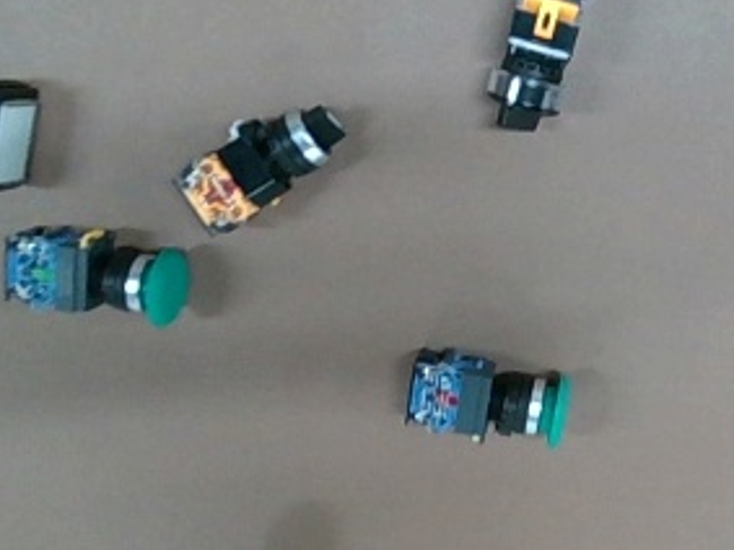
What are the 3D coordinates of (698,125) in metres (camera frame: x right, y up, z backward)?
(0.158, 0.072, -0.465)

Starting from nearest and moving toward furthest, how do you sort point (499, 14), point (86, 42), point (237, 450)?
point (499, 14)
point (86, 42)
point (237, 450)

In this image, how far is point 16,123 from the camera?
502 millimetres

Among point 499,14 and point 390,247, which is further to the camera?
point 390,247

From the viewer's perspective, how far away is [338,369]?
1.731 feet

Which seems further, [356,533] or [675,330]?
[356,533]

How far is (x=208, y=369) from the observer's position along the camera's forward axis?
0.539m

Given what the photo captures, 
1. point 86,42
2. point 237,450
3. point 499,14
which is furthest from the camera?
point 237,450

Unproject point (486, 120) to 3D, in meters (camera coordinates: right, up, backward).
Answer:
(0.058, 0.073, -0.482)

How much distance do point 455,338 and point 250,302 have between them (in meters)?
0.105

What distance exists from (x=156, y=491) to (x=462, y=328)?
0.629 feet

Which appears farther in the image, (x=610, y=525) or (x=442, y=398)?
(x=610, y=525)

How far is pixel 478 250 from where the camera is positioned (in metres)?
0.499

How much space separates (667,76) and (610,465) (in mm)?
203

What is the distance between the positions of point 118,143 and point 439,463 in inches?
8.89

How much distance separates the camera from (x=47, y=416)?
0.562 m

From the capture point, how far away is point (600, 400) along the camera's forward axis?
509 mm

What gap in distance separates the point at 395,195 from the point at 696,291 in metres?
0.157

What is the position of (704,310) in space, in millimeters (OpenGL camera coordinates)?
(169, -17, -487)

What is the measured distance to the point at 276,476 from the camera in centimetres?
55.0

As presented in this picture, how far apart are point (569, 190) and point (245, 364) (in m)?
0.189

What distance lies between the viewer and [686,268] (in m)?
0.483

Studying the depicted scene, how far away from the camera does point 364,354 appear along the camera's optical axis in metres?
0.523
